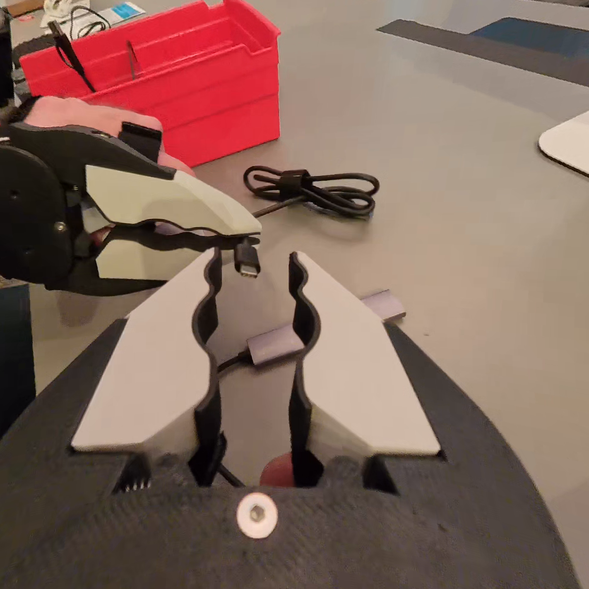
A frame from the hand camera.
Prompt: Tell me which of the surface at [33, 184] and the surface at [489, 371] is more distant from the lens.
a) the surface at [489, 371]
b) the surface at [33, 184]
Response: a)

Prompt: How far into the scene is the surface at [448, 329], counting from the camera?
a) 10.7 cm
b) 22.7 cm
c) 47.9 cm
Response: b)

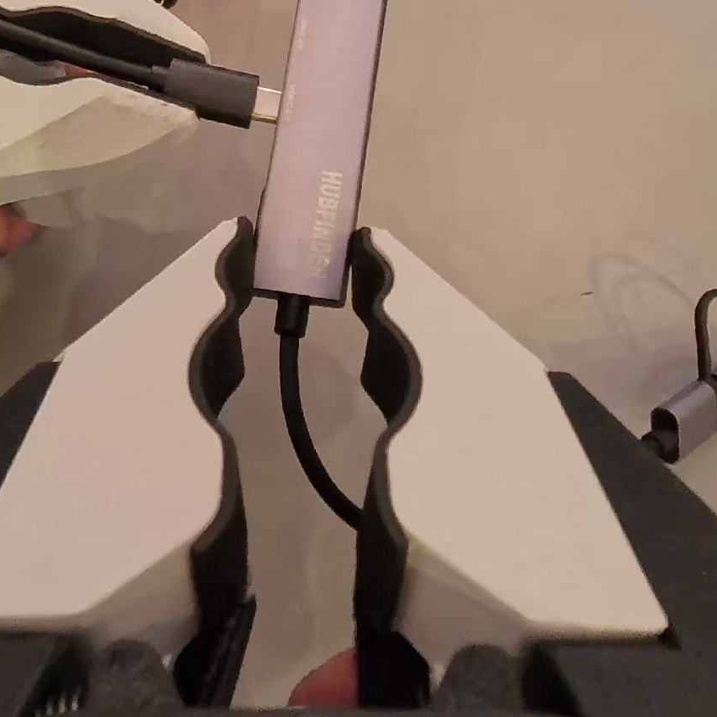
Prompt: Tell me which of the surface at [168, 444] and the surface at [39, 240] is more distant from the lens.
a) the surface at [39, 240]
b) the surface at [168, 444]
Response: a)

Prompt: How far into the scene is the surface at [624, 300], counting from the camera?
a) 23.4 cm
b) 13.2 cm
Response: a)

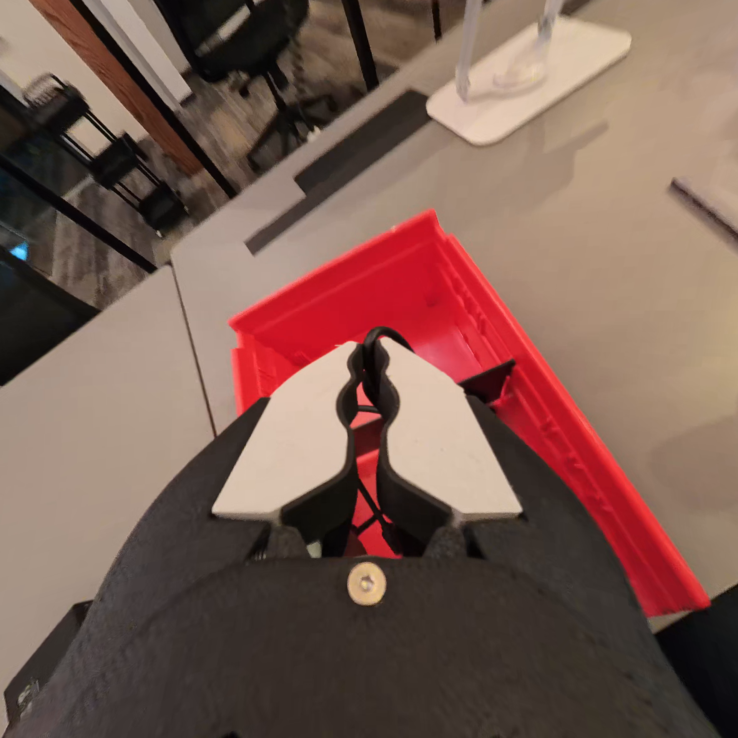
Prompt: Tell me which of the surface at [24, 193] and the surface at [584, 282] is more distant from the lens.
a) the surface at [24, 193]
b) the surface at [584, 282]
Response: a)

Prompt: How far into the scene is the surface at [687, 270], counting from the camera?
a) 42.7 cm
b) 27.1 cm
c) 67.4 cm
d) 17.1 cm
Response: b)

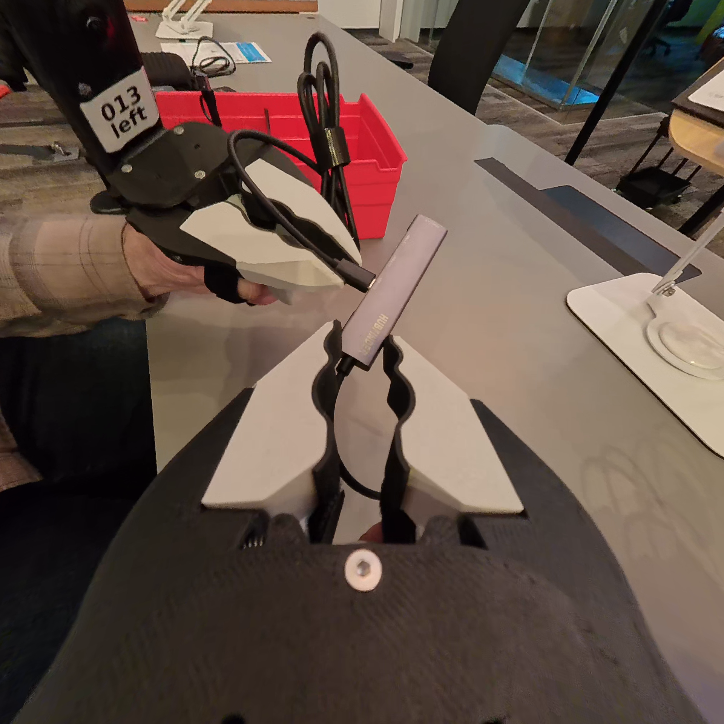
Prompt: Tell me which of the surface at [431, 32] and the surface at [348, 82] is more distant from the lens.
a) the surface at [348, 82]
b) the surface at [431, 32]
Response: b)

Prompt: How far into the scene is the surface at [238, 277], counting from the camera?
a) 8.4 cm
b) 39.7 cm
c) 3.8 cm
d) 18.2 cm
Response: d)

